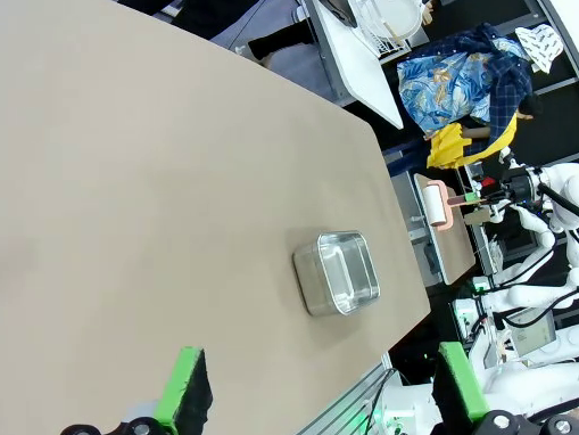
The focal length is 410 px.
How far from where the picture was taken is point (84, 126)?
38.3 centimetres

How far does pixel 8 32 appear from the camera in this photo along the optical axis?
0.322m

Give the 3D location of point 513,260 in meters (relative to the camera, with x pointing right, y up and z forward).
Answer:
(2.544, -0.464, 4.209)

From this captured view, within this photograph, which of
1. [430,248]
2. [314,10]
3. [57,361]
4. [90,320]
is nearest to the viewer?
[57,361]

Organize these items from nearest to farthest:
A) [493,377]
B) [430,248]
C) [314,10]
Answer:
[493,377] → [314,10] → [430,248]

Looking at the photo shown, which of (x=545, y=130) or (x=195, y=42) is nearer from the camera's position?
(x=195, y=42)

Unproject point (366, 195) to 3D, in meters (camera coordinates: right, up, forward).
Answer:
(0.187, 0.055, 0.993)

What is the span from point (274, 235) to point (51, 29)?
0.412 m

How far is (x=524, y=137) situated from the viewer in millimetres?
3906

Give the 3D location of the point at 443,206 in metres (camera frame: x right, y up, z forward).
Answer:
(0.398, 0.031, 1.025)

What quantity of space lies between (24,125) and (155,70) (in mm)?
218

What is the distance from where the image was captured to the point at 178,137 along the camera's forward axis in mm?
499

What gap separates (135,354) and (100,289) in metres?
0.068

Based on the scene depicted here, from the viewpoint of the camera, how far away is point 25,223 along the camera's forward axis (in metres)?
0.300

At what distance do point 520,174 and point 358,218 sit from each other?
46.3cm

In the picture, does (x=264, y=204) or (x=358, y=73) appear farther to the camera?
(x=358, y=73)

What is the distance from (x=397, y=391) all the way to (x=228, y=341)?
2.392 ft

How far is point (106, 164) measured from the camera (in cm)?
39.4

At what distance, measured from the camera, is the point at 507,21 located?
3.878 m

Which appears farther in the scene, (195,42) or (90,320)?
(195,42)

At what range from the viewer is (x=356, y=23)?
4.998ft

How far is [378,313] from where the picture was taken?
812mm

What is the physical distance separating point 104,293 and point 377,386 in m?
0.876
